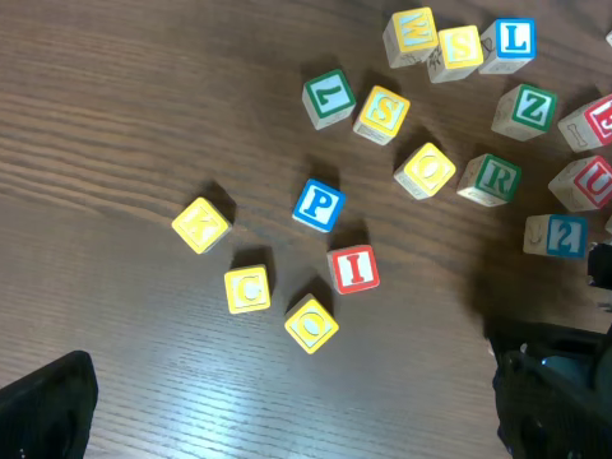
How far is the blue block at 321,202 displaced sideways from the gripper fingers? 2 cm right
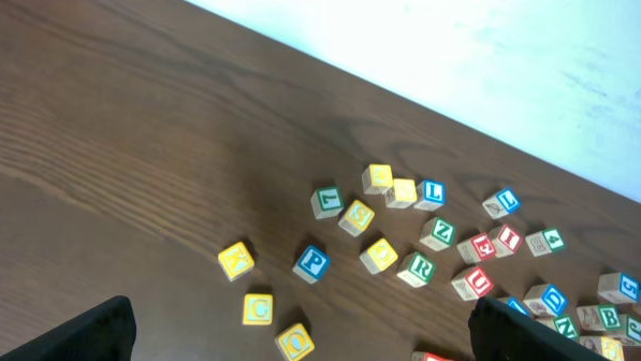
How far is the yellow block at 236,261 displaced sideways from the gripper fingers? 7 cm left
